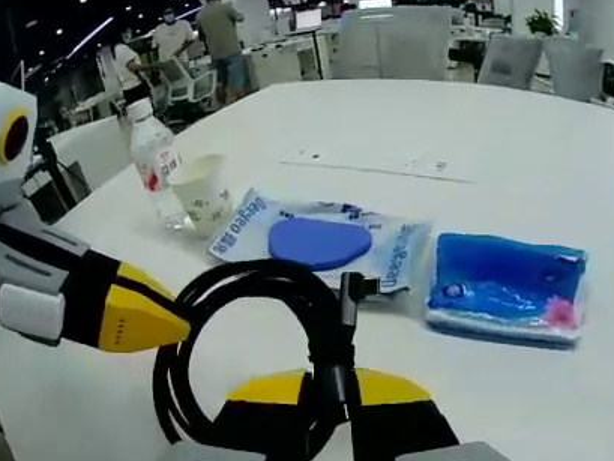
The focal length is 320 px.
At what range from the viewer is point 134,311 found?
0.434ft

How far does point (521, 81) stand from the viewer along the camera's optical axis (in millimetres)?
1215

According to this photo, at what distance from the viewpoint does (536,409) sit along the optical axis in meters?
0.160

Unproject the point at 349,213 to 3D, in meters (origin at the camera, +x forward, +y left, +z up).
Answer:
(0.361, -0.048, 0.019)

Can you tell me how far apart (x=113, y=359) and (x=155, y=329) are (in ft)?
0.614

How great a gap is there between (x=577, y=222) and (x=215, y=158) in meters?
0.473

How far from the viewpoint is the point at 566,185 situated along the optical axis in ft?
1.166

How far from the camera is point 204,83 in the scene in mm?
3376

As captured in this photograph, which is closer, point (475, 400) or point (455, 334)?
point (475, 400)

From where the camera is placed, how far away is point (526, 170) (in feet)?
1.314

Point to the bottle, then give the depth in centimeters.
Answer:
[155,164], 37.0 centimeters

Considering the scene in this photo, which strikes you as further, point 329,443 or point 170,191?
point 170,191

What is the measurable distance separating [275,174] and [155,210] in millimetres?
207

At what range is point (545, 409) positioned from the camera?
6.17 inches

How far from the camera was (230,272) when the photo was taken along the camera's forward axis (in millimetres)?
168

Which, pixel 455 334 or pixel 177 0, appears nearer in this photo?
pixel 455 334

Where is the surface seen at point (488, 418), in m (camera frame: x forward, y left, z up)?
(0.169, -0.127, -0.134)

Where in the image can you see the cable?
(254, 289)

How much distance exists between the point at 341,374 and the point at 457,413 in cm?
12.8
